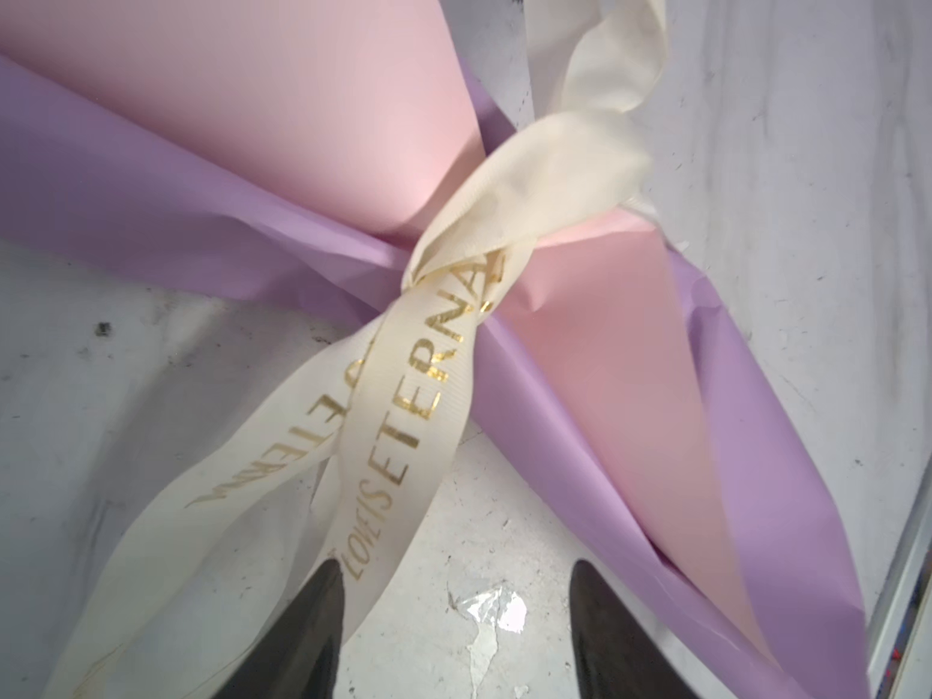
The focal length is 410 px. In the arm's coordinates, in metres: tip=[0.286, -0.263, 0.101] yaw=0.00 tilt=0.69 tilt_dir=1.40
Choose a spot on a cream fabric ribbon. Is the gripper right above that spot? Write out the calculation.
Cream fabric ribbon: at (372, 408)
Where the gripper would land: (429, 526)
Gap right in the picture ≈ -0.021 m
Gap up in the picture ≈ 0.039 m
Picture right, in the arm's axes = (cos(yaw), sin(yaw)) = (cos(0.00), sin(0.00)) = (1.000, 0.000)
Picture up, in the arm's axes = (-sin(yaw), cos(yaw)) = (0.000, 1.000)
Move = gap right · picture right + gap up · picture up = -0.021 · (1.000, 0.000) + 0.039 · (0.000, 1.000) = (-0.021, 0.039) m
New position = tip + move = (0.286, -0.263) + (-0.021, 0.039) = (0.265, -0.224) m
Length of the move = √((-0.021)² + 0.039²) = 0.044 m
Lined up (within 0.02 m)? 0.044 ≥ 0.02, so no
